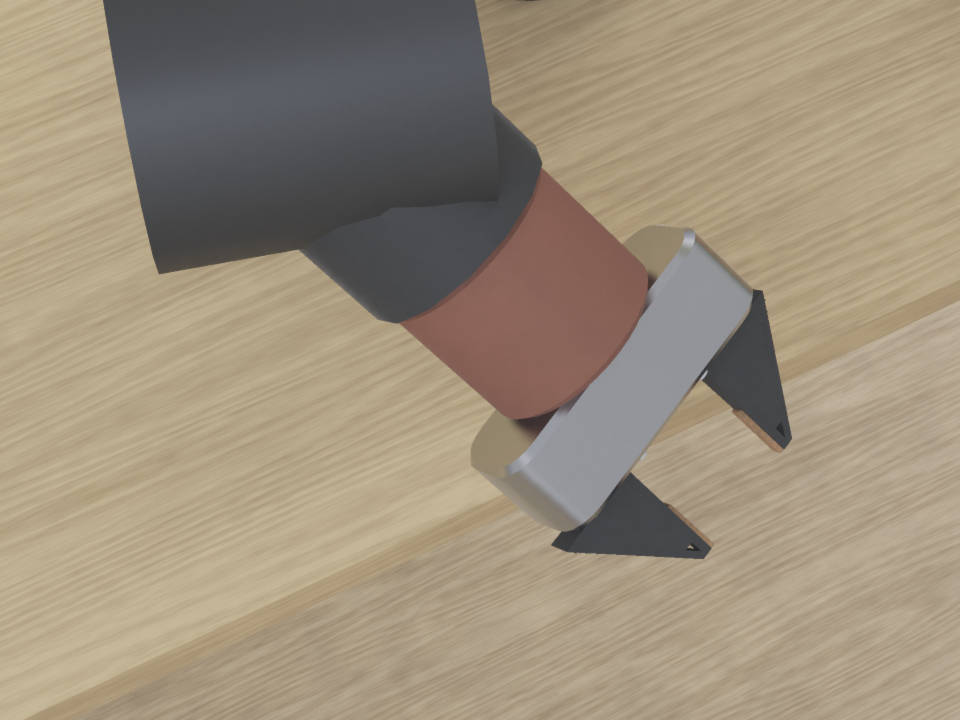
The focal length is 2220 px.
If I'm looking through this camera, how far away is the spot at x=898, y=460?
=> 185.6 centimetres
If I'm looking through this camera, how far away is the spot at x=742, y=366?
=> 75.6 centimetres
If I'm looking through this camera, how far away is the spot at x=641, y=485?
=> 74.5 centimetres
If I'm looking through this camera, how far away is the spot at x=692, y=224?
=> 93.3 centimetres
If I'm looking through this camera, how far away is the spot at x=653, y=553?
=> 75.1 centimetres
